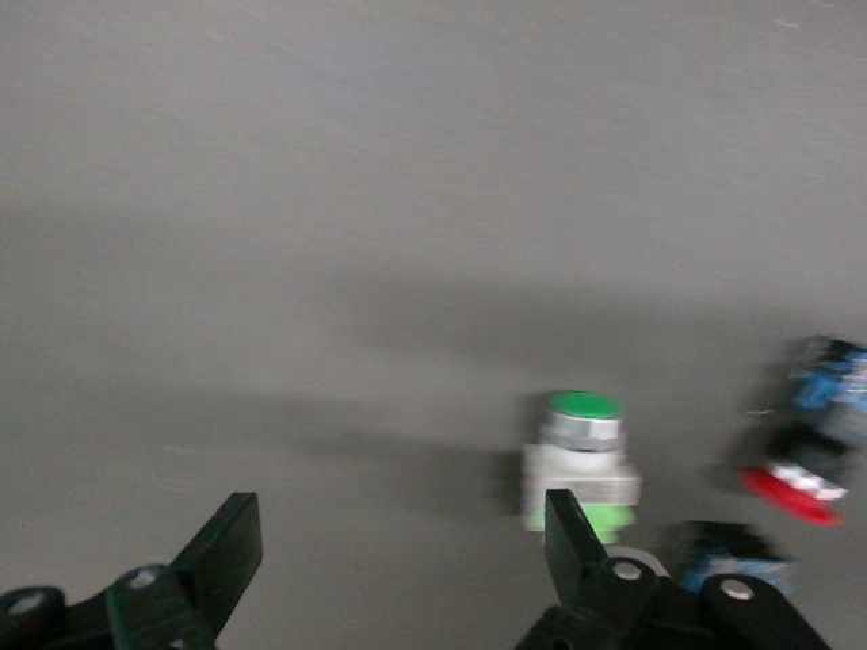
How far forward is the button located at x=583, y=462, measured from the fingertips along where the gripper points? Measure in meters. 0.06 m forward.
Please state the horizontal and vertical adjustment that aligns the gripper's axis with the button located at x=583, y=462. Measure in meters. Move 0.07 m to the right and 0.00 m up to align with the button located at x=583, y=462.
